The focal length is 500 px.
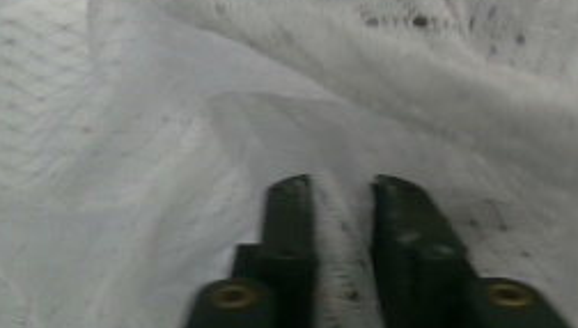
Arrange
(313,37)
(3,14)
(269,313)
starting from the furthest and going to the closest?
1. (3,14)
2. (313,37)
3. (269,313)

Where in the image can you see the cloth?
[517,76]

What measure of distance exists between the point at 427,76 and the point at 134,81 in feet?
0.323

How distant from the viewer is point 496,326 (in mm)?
64

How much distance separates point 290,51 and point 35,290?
0.111 metres

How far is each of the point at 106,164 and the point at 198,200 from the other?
0.042 metres

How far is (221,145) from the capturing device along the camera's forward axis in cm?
15.5

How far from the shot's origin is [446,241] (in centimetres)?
8.0

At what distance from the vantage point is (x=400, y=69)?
145 mm

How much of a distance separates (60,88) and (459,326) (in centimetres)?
16.3

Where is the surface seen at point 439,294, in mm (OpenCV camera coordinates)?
(24, 20, 75)

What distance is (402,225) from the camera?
86 millimetres

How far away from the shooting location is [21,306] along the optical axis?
156 mm

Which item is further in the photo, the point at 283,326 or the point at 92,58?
the point at 92,58

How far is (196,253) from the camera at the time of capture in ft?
0.468

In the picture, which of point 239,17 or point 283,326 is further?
point 239,17

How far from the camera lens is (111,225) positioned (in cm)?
16.4

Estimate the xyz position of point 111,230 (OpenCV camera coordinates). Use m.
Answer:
(-0.058, 0.022, 0.163)
